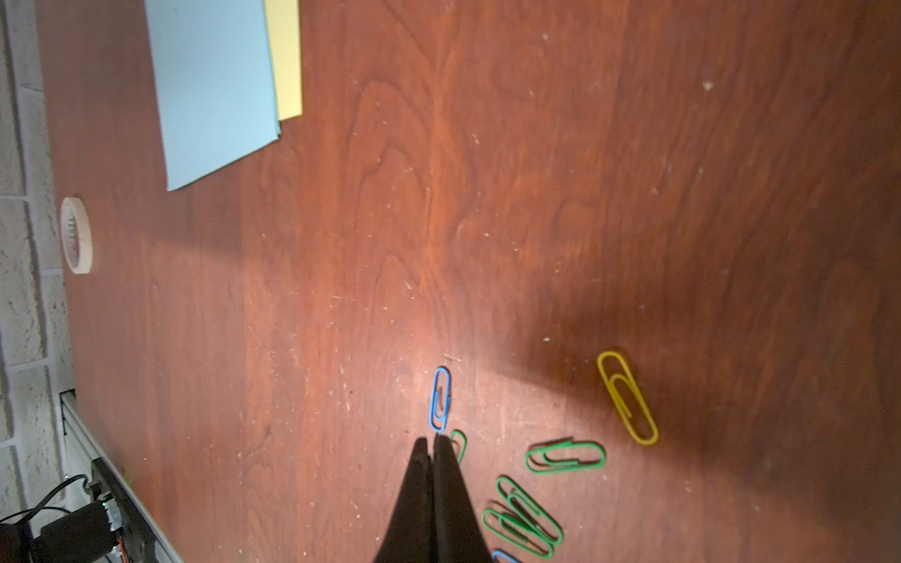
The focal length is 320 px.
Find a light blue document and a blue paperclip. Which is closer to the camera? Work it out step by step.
Light blue document: pixel (214, 87), depth ≈ 20.5 cm
Blue paperclip: pixel (439, 399), depth ≈ 13.8 cm
Compare the depths: 13.8 < 20.5
Answer: blue paperclip
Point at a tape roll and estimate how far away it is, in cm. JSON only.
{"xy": [76, 234], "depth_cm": 41.2}
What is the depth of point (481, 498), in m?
0.131
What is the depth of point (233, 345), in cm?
22.8
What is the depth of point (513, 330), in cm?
11.8
